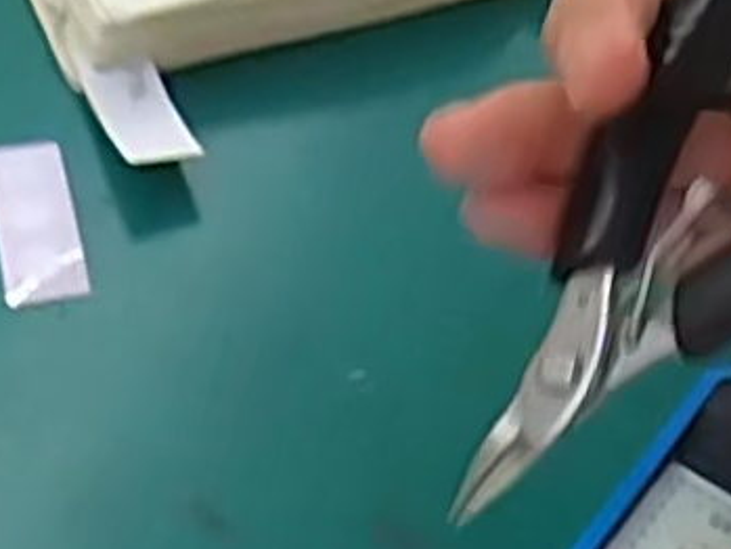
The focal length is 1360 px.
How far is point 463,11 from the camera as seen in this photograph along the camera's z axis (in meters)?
0.371

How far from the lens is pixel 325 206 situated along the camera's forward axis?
1.091ft

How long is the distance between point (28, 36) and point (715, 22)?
19.5 cm

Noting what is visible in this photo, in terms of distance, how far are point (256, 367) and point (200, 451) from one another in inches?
1.04

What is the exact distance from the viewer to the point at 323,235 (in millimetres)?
327

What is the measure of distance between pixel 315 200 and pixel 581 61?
0.147 meters

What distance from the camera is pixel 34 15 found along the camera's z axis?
347 millimetres

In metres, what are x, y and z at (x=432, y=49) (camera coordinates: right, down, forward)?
(0.017, -0.059, 0.368)

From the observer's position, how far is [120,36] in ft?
1.074

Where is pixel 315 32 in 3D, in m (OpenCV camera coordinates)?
(-0.013, -0.061, 0.354)

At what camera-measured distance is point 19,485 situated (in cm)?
26.1

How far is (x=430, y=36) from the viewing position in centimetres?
36.9

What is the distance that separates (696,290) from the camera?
199mm

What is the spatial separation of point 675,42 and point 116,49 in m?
0.161

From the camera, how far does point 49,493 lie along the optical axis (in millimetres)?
261

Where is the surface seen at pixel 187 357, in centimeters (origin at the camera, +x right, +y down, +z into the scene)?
(-3.8, 1.8, 29.0)

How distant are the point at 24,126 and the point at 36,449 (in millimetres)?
94
